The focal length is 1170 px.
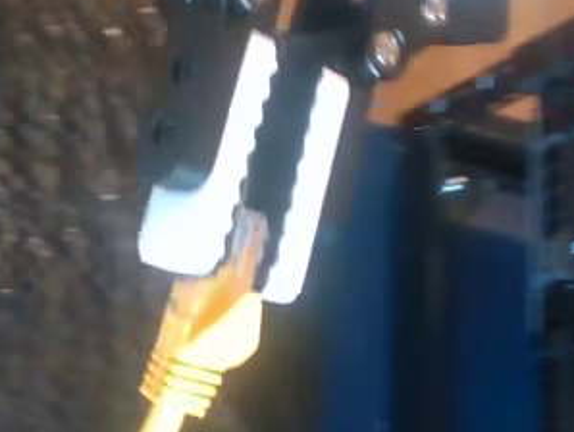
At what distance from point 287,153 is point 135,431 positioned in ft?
1.264

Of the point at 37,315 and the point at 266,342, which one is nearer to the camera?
the point at 37,315

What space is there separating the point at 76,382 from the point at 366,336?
216 mm

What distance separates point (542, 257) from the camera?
0.595m

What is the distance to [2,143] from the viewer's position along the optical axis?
1.845ft

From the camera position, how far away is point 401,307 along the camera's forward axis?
0.725 m

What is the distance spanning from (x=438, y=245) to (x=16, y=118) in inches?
10.91

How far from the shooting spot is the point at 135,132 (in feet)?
1.979

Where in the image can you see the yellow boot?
(193, 363)

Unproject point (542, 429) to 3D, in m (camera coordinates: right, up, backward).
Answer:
(0.122, -0.102, -0.572)

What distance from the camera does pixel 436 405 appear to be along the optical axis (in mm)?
687

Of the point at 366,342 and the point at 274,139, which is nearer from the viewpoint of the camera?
the point at 274,139

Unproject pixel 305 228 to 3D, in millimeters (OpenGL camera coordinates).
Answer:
(3, -2, -222)

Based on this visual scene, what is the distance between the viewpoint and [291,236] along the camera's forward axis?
0.221 m

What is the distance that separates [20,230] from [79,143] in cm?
5.5

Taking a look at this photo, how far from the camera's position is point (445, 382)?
695 millimetres

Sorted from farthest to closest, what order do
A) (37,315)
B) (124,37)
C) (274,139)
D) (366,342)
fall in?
(366,342), (124,37), (37,315), (274,139)

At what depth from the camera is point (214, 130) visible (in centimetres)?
20.4
